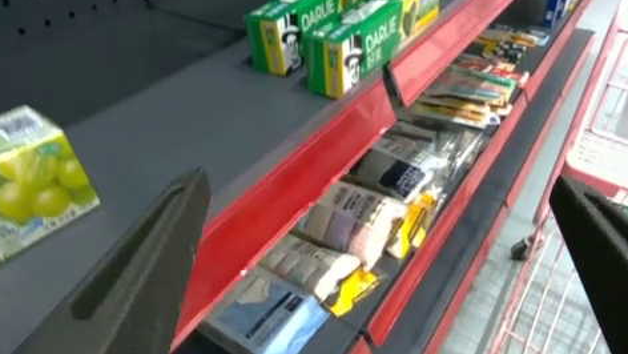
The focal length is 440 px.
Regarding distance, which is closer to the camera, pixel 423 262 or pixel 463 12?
pixel 463 12

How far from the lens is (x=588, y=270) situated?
0.102m

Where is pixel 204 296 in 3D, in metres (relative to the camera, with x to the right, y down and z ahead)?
(-0.058, 0.064, 0.235)

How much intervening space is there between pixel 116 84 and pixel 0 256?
0.611 feet

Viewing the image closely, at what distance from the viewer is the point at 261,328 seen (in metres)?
0.598

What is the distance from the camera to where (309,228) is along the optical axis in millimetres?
766

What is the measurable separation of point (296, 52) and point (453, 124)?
0.730 meters

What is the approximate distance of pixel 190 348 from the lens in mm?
626

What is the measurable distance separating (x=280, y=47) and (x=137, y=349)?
0.291 metres

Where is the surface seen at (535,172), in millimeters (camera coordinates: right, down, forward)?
(850, -19, 1613)

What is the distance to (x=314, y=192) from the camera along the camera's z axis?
0.986 ft

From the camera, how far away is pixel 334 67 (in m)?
0.310

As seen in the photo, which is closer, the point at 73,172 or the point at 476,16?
the point at 73,172

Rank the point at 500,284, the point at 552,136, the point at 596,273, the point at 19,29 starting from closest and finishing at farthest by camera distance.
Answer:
the point at 596,273 < the point at 19,29 < the point at 500,284 < the point at 552,136

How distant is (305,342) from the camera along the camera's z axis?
2.017ft

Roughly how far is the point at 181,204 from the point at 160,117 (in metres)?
0.228

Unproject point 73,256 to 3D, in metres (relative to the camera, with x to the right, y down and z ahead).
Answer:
(-0.118, 0.040, 0.224)

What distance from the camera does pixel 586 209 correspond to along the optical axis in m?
0.105

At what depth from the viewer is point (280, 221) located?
0.907 ft

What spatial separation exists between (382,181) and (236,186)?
53.3cm

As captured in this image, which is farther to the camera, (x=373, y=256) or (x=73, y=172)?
(x=373, y=256)

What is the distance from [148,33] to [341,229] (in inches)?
16.31

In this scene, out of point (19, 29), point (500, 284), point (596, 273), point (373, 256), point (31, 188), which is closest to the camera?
point (596, 273)
